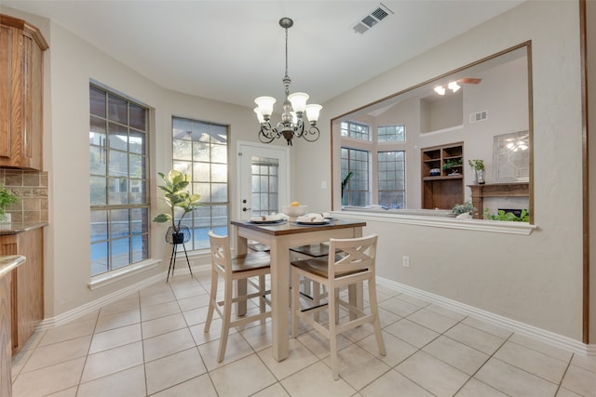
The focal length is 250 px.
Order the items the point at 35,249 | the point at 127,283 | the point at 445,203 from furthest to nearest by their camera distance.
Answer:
the point at 445,203 > the point at 127,283 > the point at 35,249

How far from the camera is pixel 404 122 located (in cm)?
691

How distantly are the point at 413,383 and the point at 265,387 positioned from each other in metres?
0.87

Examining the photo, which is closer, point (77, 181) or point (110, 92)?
point (77, 181)

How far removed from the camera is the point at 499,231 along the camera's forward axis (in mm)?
2133

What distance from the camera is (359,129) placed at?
6.81m

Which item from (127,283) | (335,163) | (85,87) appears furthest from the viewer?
(335,163)

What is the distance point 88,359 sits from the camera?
173cm

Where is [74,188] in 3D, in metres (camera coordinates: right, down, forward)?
(-2.11, -0.10, 2.38)

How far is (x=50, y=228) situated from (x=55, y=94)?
1173 millimetres

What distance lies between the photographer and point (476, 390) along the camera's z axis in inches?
56.3

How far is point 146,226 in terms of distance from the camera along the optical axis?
11.0ft

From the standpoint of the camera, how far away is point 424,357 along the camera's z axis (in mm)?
1728

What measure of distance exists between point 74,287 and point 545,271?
3989 mm

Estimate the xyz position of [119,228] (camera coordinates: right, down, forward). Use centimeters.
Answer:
(-212, 35, 299)

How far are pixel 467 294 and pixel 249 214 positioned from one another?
10.3 feet

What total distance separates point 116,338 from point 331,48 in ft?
10.7

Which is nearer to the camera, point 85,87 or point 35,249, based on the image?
point 35,249

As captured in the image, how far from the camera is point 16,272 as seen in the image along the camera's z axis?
5.90 ft

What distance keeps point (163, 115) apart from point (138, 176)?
93 cm

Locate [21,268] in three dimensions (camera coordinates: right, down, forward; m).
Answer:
(-2.04, 0.52, 1.86)

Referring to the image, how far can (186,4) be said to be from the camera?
2.00 metres

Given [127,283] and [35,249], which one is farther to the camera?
[127,283]
